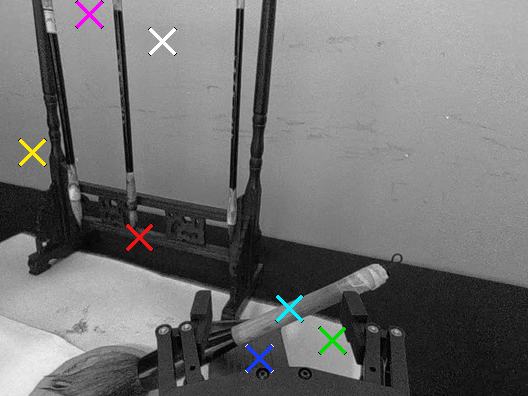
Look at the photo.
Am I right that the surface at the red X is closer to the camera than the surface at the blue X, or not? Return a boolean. False
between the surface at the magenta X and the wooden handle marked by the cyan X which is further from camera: The surface at the magenta X.
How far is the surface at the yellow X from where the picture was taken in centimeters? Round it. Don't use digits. Sixty-three centimetres.
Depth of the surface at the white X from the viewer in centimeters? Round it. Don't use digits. Forty-seven centimetres.
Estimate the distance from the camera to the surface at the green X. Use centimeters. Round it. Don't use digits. Thirty-two centimetres.
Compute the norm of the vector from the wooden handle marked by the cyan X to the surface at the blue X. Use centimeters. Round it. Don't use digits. Six centimetres.
